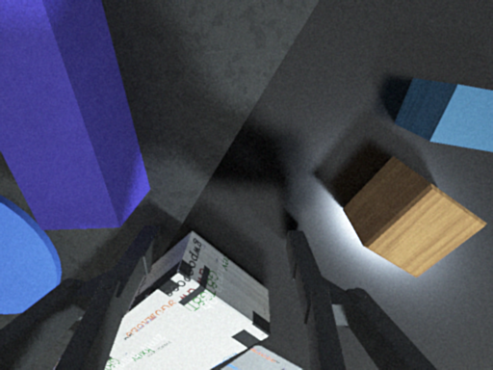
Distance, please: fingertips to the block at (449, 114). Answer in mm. 109 mm.
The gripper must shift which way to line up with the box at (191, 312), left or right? That's left.
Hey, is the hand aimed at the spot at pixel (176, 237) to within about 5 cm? yes
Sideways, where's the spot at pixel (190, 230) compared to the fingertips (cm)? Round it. 2 cm to the left.
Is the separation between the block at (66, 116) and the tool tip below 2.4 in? no
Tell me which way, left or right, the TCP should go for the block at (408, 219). Pretty sure it's right.
